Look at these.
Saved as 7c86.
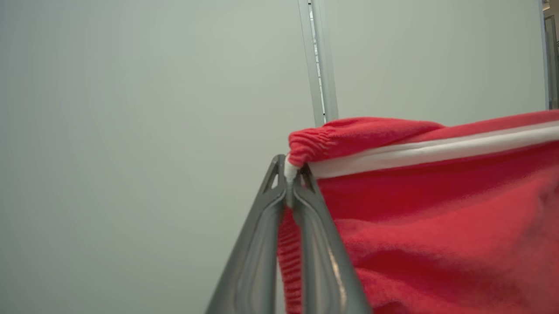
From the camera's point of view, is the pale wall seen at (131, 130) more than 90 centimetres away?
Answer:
no
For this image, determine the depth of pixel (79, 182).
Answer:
From the lens, pixel (79, 182) is about 49.5 centimetres away.
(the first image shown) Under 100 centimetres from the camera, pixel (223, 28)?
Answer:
yes
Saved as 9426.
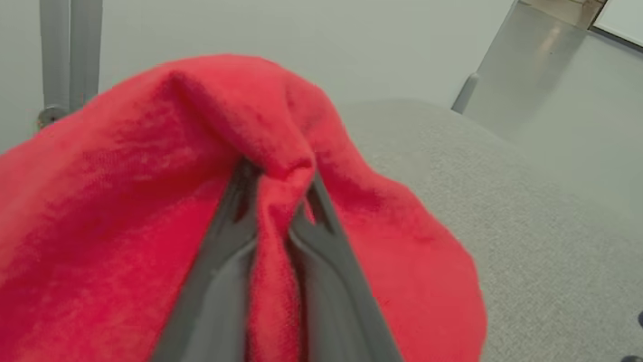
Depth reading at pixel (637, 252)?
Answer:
Measured from the camera, pixel (637, 252) is 47.2 centimetres away.
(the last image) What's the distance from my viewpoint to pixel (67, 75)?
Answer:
Measured from the camera, pixel (67, 75) is 52.5 centimetres away.
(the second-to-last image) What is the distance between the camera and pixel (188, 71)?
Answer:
The z-distance from the camera to pixel (188, 71) is 51.1 centimetres.
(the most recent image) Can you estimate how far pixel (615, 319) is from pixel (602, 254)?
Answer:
Taking depth into account, pixel (602, 254) and pixel (615, 319) are 9.2 centimetres apart.
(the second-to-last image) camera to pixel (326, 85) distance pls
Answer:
From the look of it, pixel (326, 85) is 55.4 centimetres from the camera.
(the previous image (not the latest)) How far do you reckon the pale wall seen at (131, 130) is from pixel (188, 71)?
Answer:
The actual distance between the pale wall seen at (131, 130) and pixel (188, 71) is close to 19.7 centimetres.
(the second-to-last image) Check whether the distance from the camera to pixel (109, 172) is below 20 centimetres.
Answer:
no
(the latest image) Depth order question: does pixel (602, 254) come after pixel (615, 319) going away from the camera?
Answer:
yes
